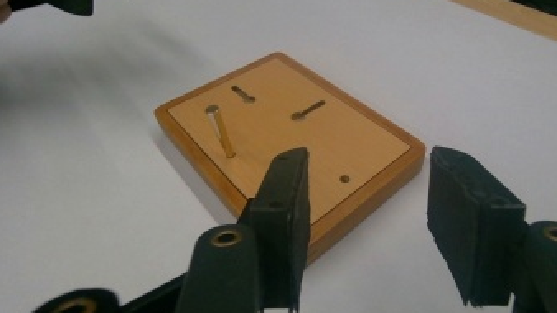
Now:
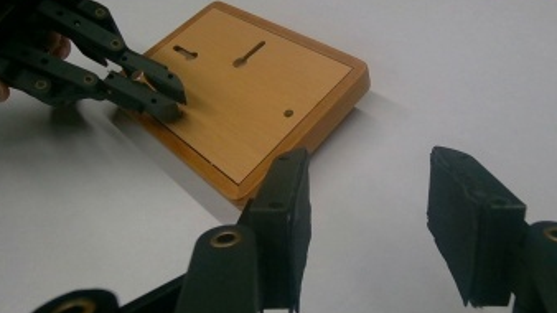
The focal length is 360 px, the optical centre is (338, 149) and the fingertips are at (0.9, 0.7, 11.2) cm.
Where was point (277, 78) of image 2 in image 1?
[335, 137]
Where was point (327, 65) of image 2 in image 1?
[386, 138]
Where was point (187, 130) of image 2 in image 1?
[233, 170]
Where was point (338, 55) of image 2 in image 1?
[398, 131]
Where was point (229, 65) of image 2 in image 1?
[287, 116]
